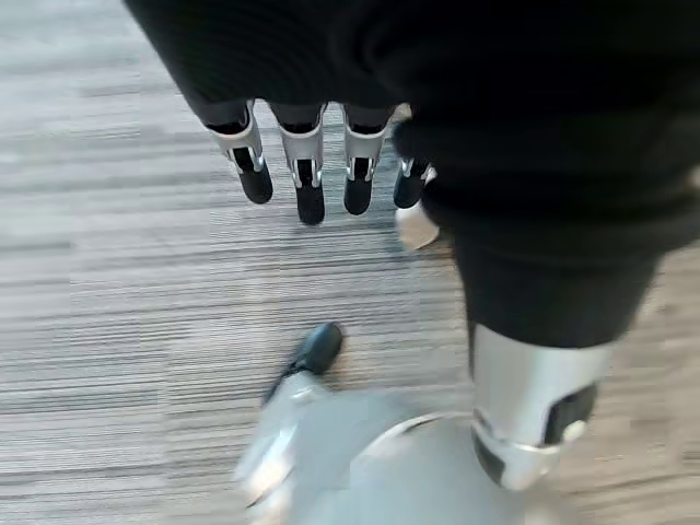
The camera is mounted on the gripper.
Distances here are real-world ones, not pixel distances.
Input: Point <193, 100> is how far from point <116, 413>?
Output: Approx. 25.7 inches
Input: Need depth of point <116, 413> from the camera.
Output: Approx. 22.4 inches
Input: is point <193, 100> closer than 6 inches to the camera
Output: Yes
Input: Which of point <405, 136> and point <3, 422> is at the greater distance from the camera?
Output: Point <3, 422>
